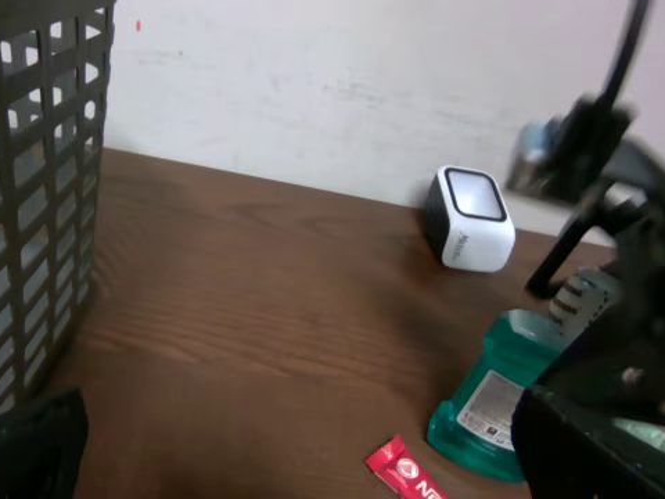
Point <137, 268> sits 42.2 centimeters from the camera.
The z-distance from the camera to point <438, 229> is 58.0 centimeters.
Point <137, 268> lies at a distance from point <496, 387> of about 32.7 centimeters.
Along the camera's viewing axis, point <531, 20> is 55.5 centimeters out.
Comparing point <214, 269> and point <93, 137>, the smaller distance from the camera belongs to point <93, 137>.
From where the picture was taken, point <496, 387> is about 29.3 centimeters away.
